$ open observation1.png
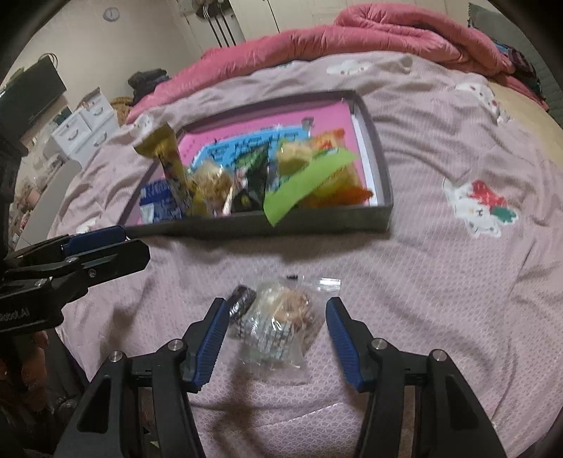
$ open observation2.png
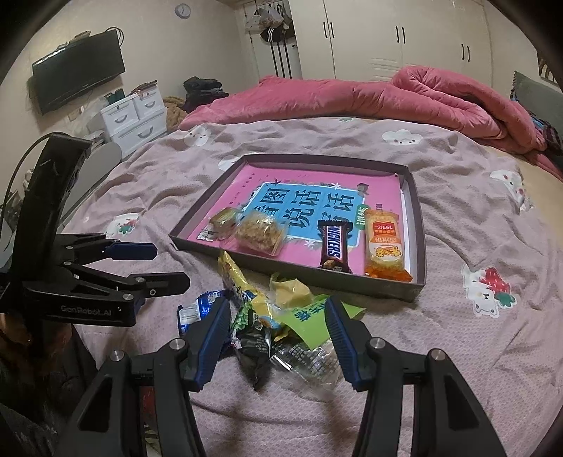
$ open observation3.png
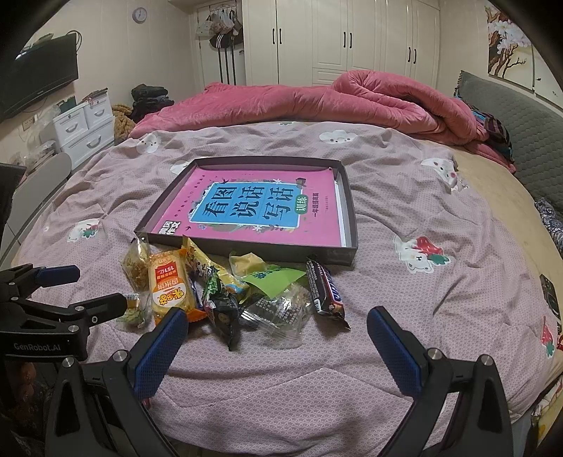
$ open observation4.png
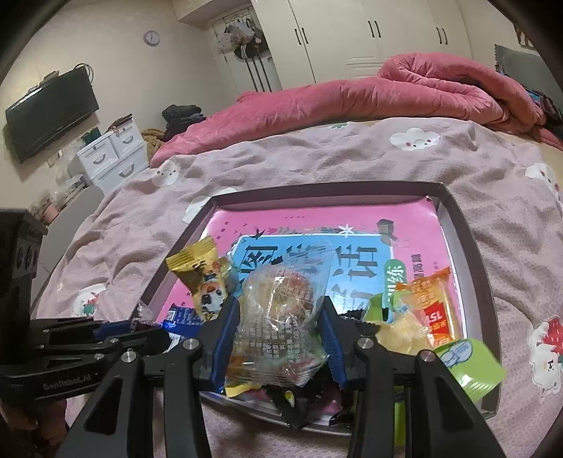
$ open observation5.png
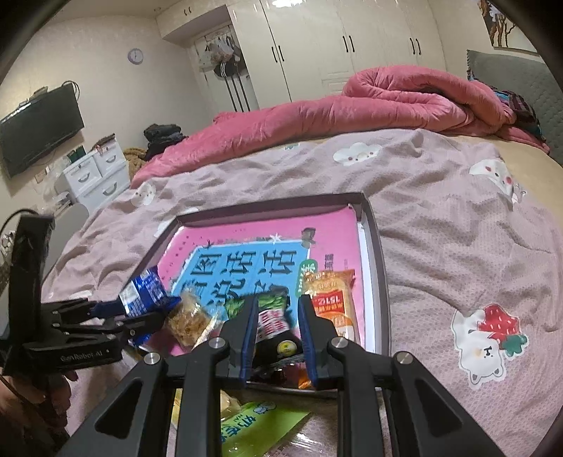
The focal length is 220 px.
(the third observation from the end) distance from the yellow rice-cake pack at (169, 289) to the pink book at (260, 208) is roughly 0.189 metres
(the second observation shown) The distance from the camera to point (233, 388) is 0.152 metres.
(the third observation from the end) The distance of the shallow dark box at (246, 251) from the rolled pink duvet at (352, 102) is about 0.739 metres.
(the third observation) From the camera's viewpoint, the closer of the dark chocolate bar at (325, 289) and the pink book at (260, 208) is the dark chocolate bar.
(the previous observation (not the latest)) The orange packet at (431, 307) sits 0.109 metres from the camera.
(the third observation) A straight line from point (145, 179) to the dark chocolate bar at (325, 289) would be 0.452 metres long.
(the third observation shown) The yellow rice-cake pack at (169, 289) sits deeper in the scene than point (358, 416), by 0.061 metres.
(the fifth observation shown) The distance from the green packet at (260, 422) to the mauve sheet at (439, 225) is 0.246 metres.
